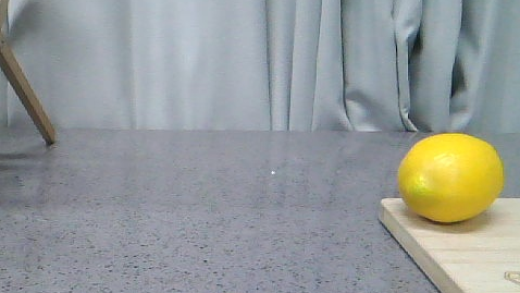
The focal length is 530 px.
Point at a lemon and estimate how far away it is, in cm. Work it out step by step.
Position in the image: (450, 172)
Edges: (450, 133), (450, 221)
Apparent span = 221 - 133 = 88 px
Actual span ~ 6.5 cm
Distance from the camera = focal length * actual span / apparent span = 530 * 6.5 / 88 = 39.1 cm
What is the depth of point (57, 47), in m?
0.73
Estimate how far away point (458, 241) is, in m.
0.37
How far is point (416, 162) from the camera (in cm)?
38.5
